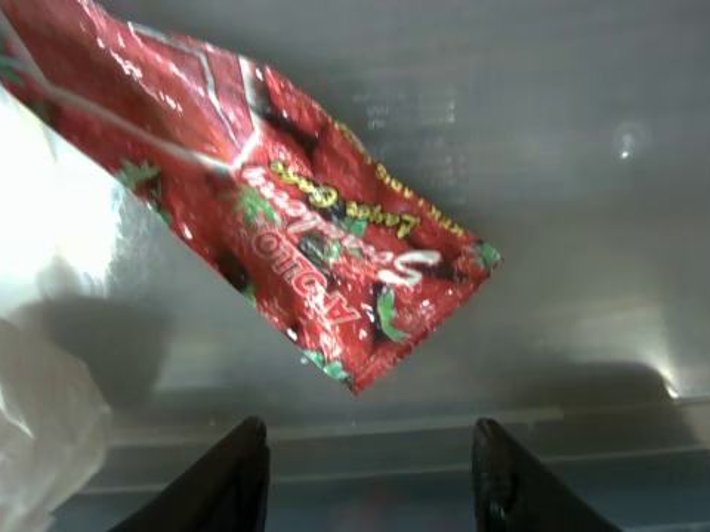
Query: The small red crinkled snack wrapper at column 346, row 257 closer than 3 centimeters to the fingertips? Yes or no?
Result: no
